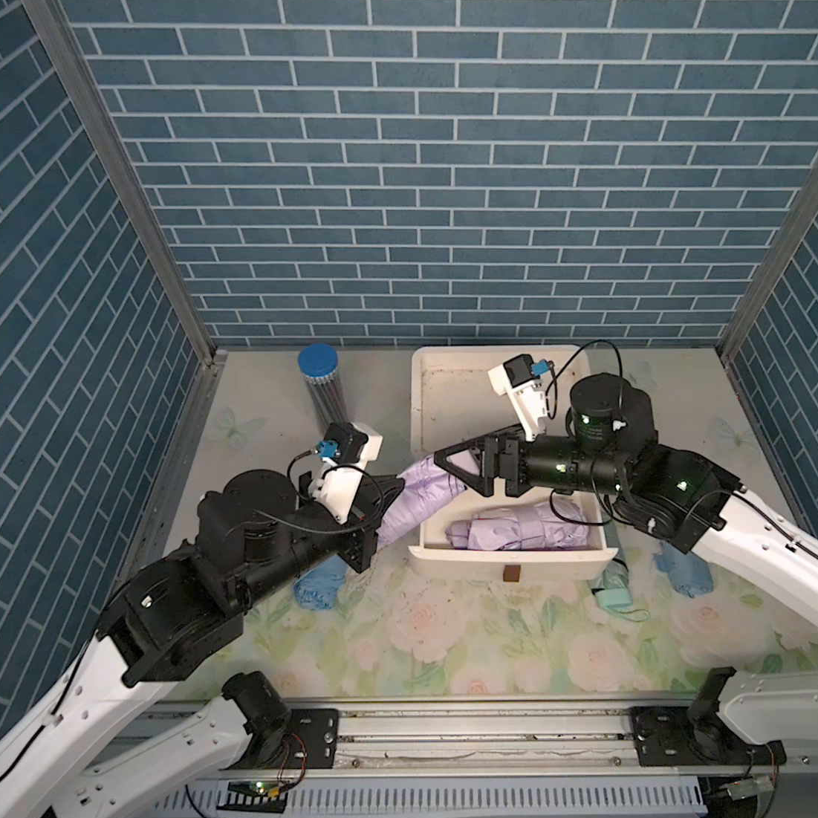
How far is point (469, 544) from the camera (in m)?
0.713
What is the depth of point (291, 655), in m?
0.828
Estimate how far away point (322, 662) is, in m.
0.820
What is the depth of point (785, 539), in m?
0.458
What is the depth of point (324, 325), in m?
1.217
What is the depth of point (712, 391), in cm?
117.0
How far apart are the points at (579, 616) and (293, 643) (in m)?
0.445
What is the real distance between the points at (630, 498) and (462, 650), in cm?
46.4
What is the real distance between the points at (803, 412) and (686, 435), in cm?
20.7
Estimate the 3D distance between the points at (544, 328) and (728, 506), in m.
0.795
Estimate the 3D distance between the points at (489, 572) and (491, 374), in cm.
28.6
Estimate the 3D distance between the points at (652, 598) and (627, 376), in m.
0.487
